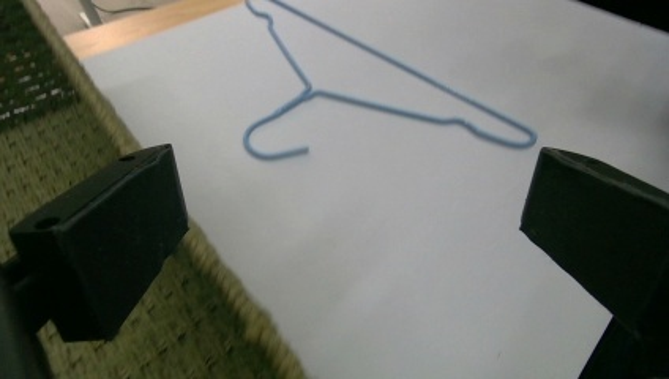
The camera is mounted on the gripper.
- extra camera distance point x=311, y=321 compared to point x=106, y=327: 6.0 inches
- point x=385, y=243 distance to camera: 9.8 inches
- real distance point x=562, y=221 to point x=385, y=243: 6.9 inches
- point x=406, y=93 camera range: 13.9 inches
